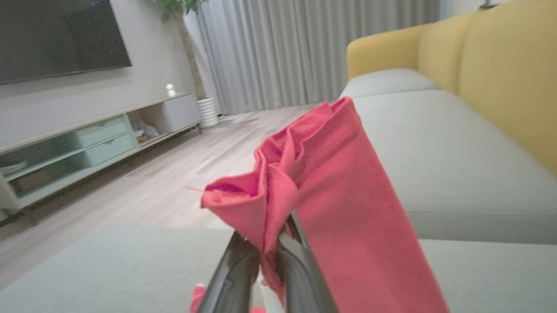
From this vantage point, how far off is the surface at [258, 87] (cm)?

Approx. 378.1 cm.

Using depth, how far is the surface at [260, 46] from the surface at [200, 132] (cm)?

Approx. 146.0 cm.

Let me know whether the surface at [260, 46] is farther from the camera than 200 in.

No.

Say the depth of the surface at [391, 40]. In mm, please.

Approx. 2377 mm.

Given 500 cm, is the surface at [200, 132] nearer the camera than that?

Yes.

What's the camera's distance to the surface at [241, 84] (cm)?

Approx. 384.7 cm.

